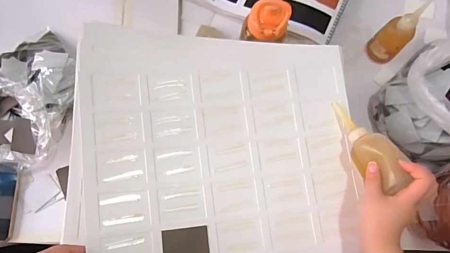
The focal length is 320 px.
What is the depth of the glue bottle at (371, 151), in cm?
49.8
